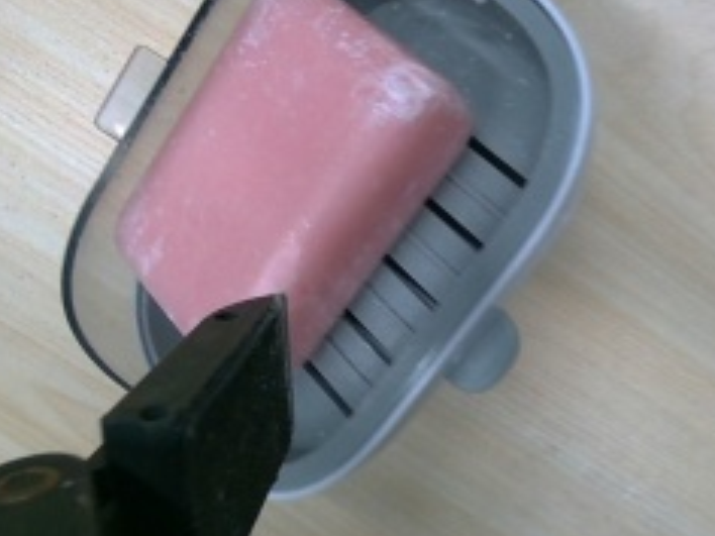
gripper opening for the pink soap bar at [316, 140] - 60 mm.
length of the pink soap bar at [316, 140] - 87 mm.
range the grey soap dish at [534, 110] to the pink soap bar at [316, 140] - 52 mm.
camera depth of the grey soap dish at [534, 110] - 158 mm.
